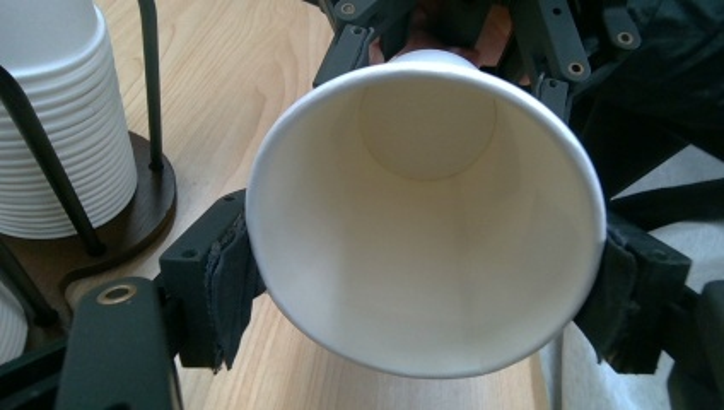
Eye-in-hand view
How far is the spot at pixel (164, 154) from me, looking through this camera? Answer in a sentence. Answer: In this image, the depth of the spot at pixel (164, 154) is roughly 257 millimeters.
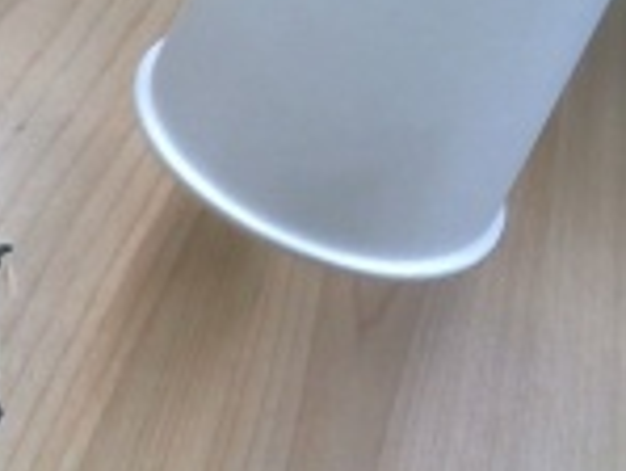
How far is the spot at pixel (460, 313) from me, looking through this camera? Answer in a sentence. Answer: In this image, the depth of the spot at pixel (460, 313) is roughly 237 millimeters.
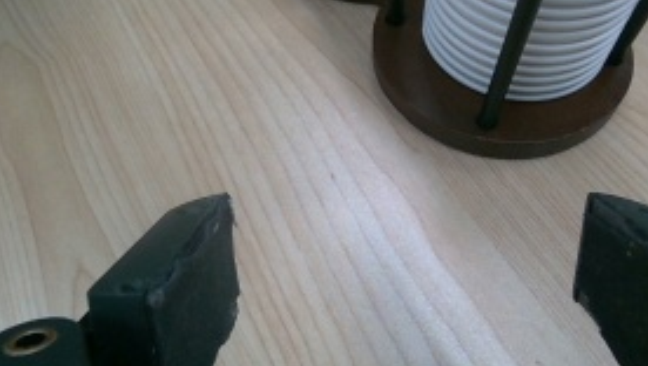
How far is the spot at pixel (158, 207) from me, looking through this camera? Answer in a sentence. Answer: In this image, the depth of the spot at pixel (158, 207) is roughly 194 millimeters.
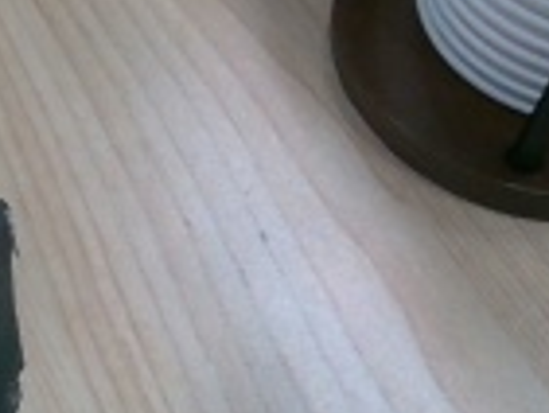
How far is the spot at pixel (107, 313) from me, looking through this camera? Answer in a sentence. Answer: In this image, the depth of the spot at pixel (107, 313) is roughly 184 millimeters.
